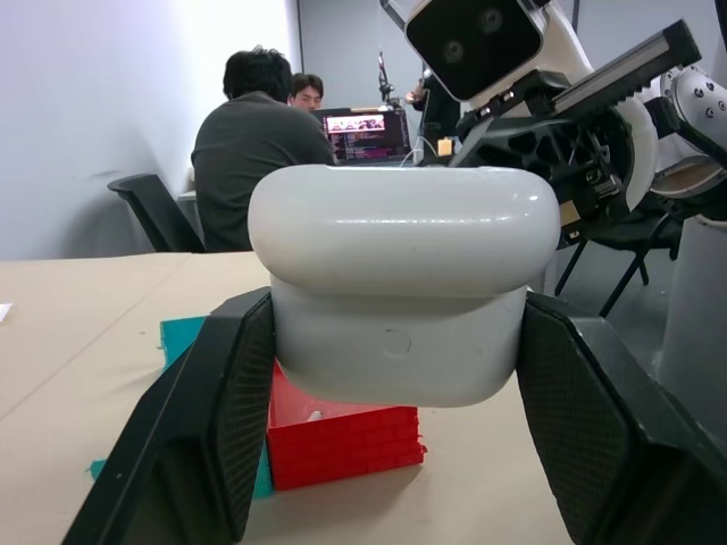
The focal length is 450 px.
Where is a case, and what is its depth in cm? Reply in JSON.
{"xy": [403, 284], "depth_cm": 8.1}
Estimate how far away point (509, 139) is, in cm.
13.6
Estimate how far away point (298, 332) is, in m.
0.09
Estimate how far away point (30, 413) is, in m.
0.38
